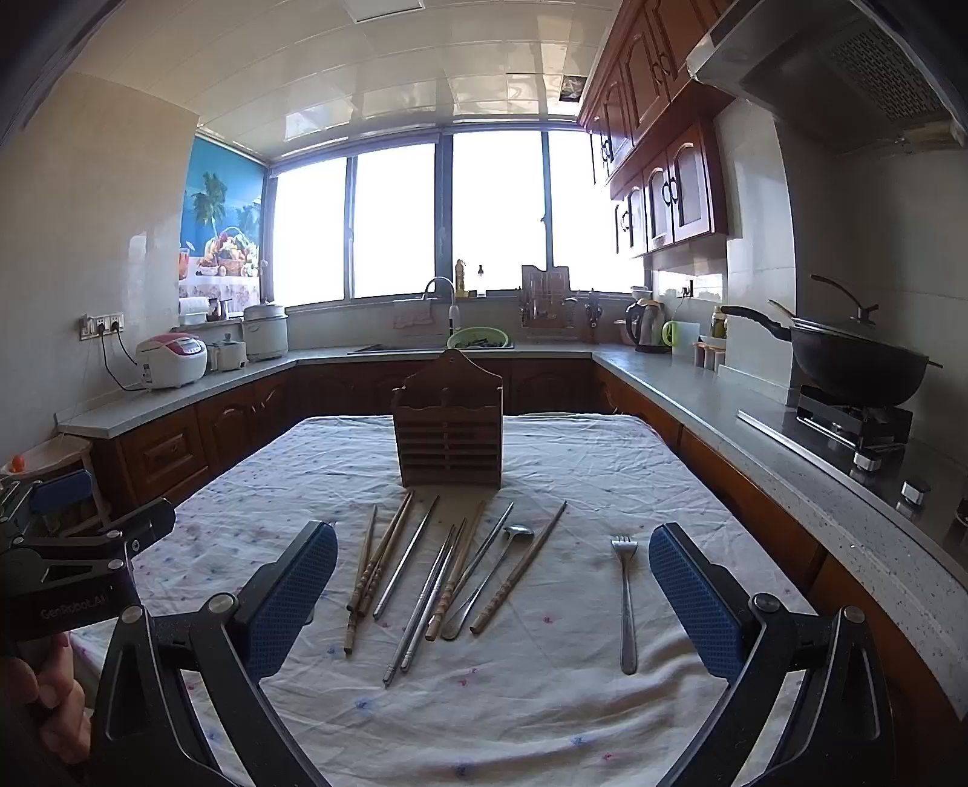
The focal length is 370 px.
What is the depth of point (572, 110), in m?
1.716
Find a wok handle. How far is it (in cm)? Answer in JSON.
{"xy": [754, 315], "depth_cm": 63.3}
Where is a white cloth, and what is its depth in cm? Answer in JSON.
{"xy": [532, 700], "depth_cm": 19.5}
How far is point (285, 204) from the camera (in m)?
2.119
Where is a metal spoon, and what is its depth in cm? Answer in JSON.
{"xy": [512, 531], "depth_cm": 39.2}
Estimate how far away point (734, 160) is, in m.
0.732
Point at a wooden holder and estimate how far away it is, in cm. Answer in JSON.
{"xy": [448, 408], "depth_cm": 48.3}
